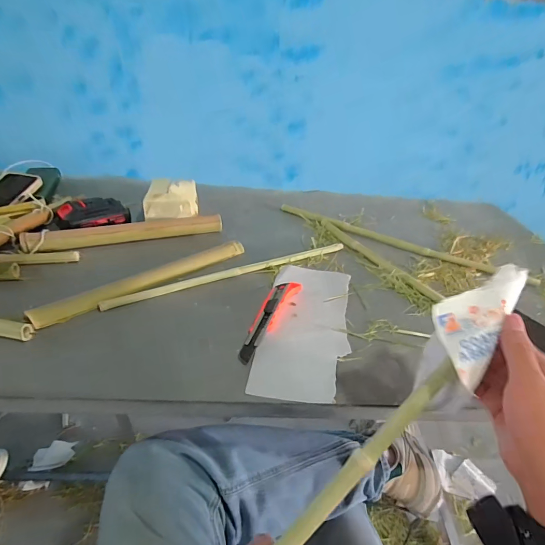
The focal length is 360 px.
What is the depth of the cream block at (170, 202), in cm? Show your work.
Endpoints: (142, 199), (198, 200)
Physical size ≈ 11.1 cm
Apparent size = √((198 - 142)² + (200 - 199)²) = 56 px
Depth = focal length × physical size / apparent size = 360 × 11.1 / 56 = 71.4 cm
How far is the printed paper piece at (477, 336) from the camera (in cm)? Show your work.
Endpoints: (526, 269), (469, 393)
Physical size ≈ 12.2 cm
Apparent size = √((526 - 469)² + (393 - 269)²) = 136 px
Depth = focal length × physical size / apparent size = 360 × 12.2 / 136 = 32.3 cm
